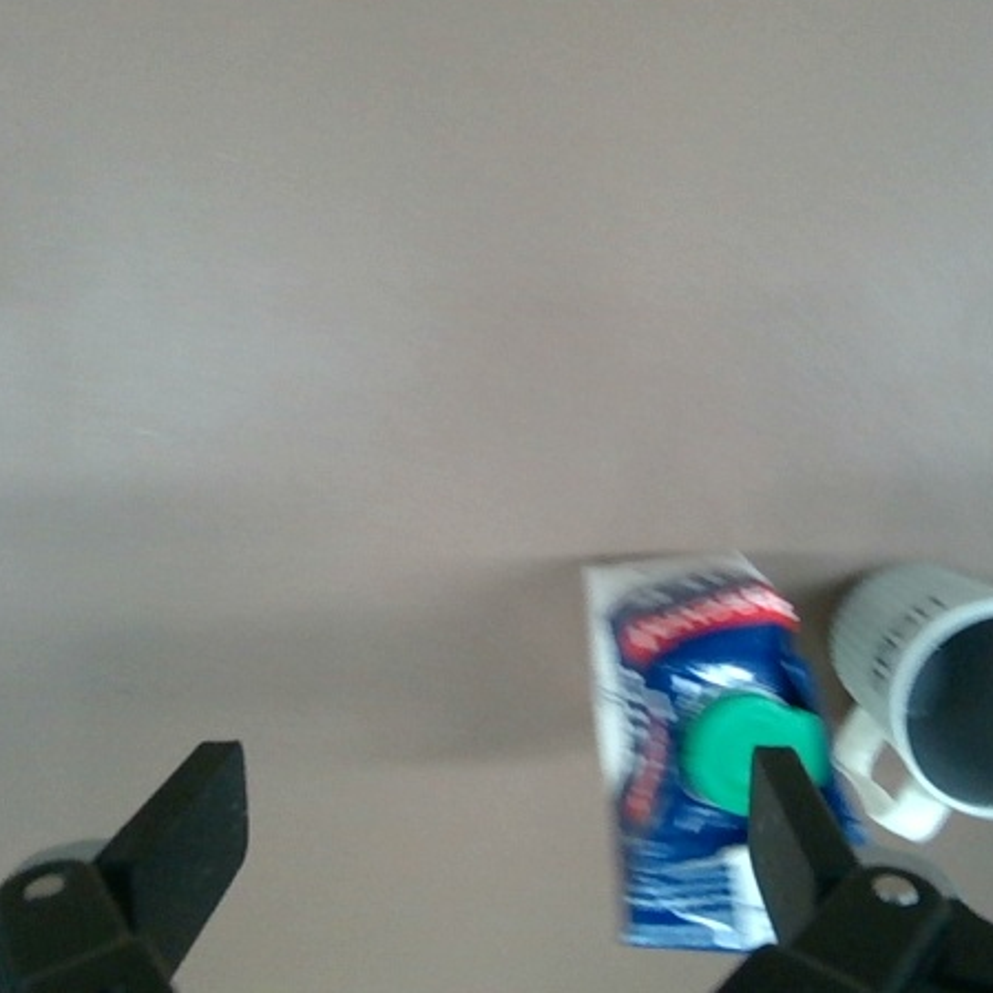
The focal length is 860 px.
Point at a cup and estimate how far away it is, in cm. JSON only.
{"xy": [987, 695], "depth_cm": 39.5}
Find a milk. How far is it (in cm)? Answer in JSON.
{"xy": [702, 784], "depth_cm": 21.7}
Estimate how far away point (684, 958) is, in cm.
42.8
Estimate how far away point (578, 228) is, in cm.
40.4
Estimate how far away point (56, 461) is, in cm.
42.2
